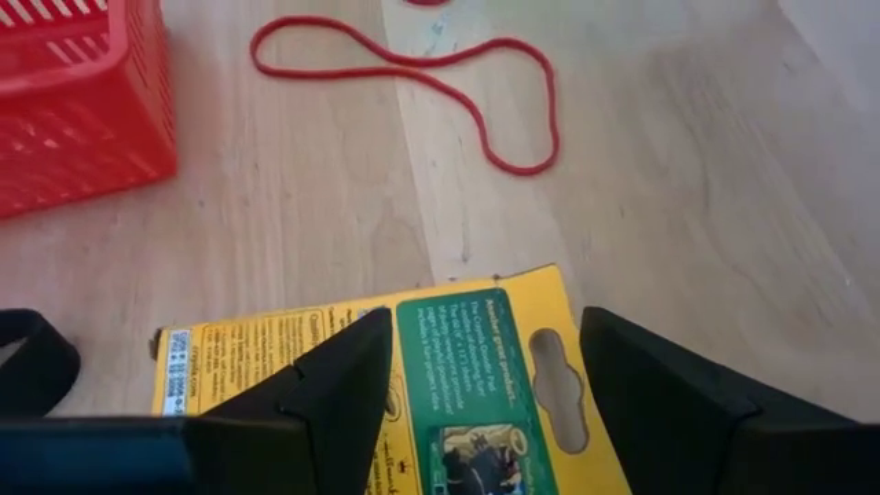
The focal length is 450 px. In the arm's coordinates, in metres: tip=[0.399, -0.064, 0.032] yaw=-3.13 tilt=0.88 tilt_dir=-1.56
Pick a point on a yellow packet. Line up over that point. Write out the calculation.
Yellow packet: at (411, 378)
Going straight down, the gripper lands at: (478, 350)
Error right in the image ≈ -0.019 m
Error up in the image ≈ -0.009 m
Image right, in the arm's axes = (cos(yaw), sin(yaw)) = (cos(-3.13), sin(-3.13)) = (-1.000, -0.012)
Image up, in the arm's axes = (-sin(yaw), cos(yaw)) = (0.012, -1.000)
Move = error right × image right + error up × image up = -0.019 × (-1.000, -0.012) + (-0.009) × (0.012, -1.000) = (0.019, 0.009) m
Target = tip + move = (0.399, -0.064) + (0.019, 0.009) = (0.418, -0.055) m
Length of the move = √(0.019² + 0.009²) = 0.021 m
Lined up already (within 0.02 m)? 0.021 ≥ 0.02, so no
